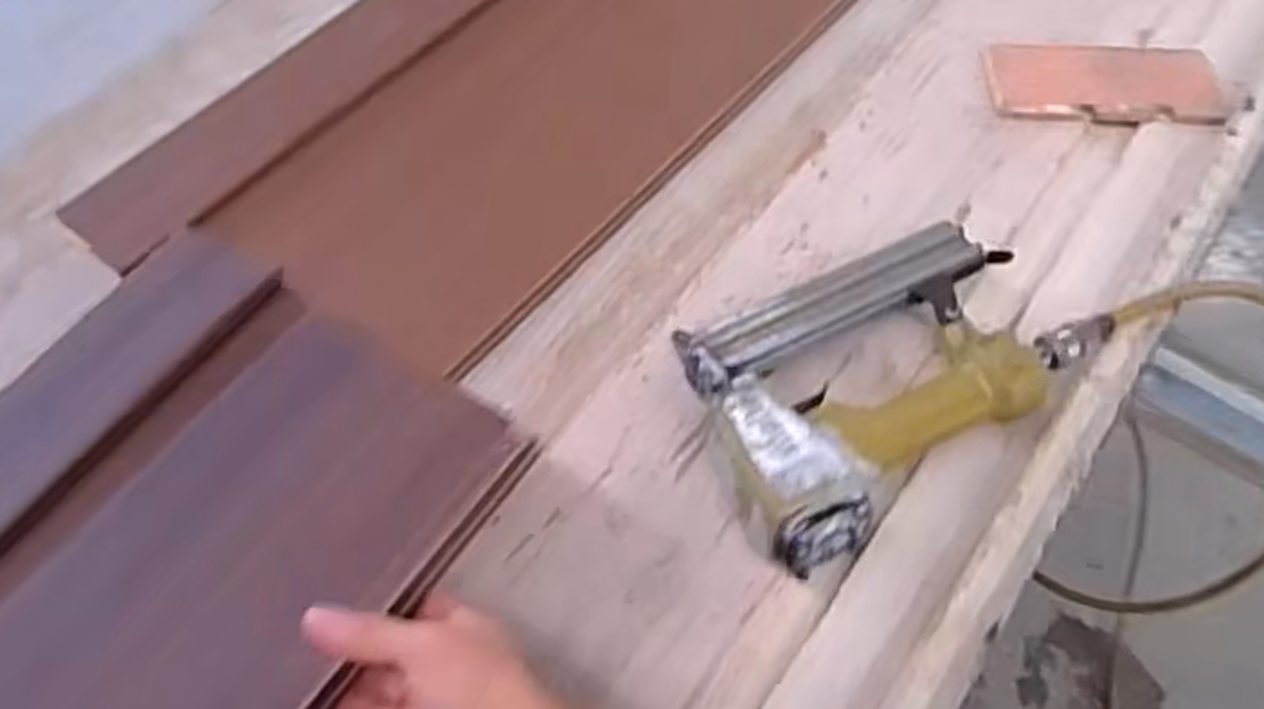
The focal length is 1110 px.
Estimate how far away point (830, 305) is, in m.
0.637
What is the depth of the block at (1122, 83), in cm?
84.8
